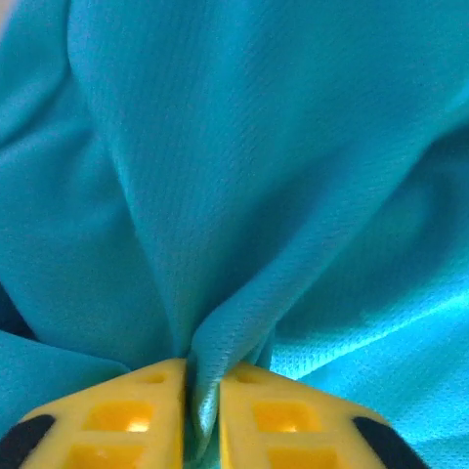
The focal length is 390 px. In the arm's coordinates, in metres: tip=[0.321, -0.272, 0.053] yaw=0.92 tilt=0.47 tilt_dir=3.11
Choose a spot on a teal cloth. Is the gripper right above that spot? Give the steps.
Teal cloth: pixel (219, 185)
Where the gripper would land: (200, 354)
Error right in the image ~ 0.002 m
Error up in the image ~ 0.042 m
Image right, in the arm's axes = (cos(yaw), sin(yaw)) = (cos(0.92), sin(0.92)) = (0.606, 0.796)
Image up, in the arm's axes = (-sin(yaw), cos(yaw)) = (-0.796, 0.606)
Move = error right * image right + error up * image up = 0.002 * (0.606, 0.796) + 0.042 * (-0.796, 0.606) = (-0.032, 0.027) m
New position = tip + move = (0.321, -0.272) + (-0.032, 0.027) = (0.289, -0.245) m
Length of the move = sqrt((-0.032)**2 + 0.027**2) = 0.042 m
Lined up (within 0.02 m)? 0.042 >= 0.02, so no
